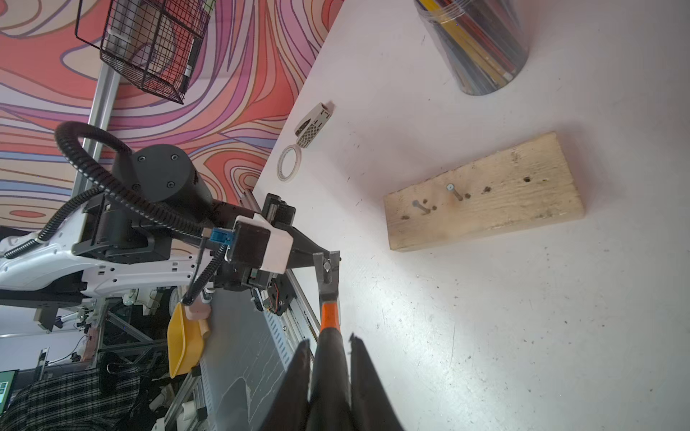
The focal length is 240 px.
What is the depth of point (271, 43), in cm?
59.8
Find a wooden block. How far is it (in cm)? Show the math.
Pixel: (516, 187)
Edges: (473, 162), (488, 235)
Apparent size = √((488 − 473)² + (235 − 162)²) = 75 px
Real size ≈ 8.3 cm
Distance from the camera = focal length × real size / apparent size = 240 × 8.3 / 75 = 26.6 cm
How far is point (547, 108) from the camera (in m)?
0.284
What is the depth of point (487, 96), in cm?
33.3
